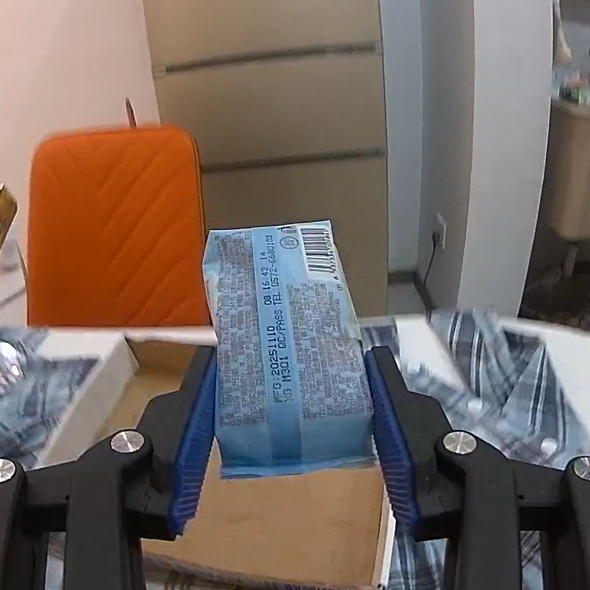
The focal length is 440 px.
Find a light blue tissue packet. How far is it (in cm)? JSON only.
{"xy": [295, 409], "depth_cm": 10.4}
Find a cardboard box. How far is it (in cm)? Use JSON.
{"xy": [315, 532], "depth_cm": 24.4}
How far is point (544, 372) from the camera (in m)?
0.319
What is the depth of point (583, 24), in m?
1.255
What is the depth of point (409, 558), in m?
0.216
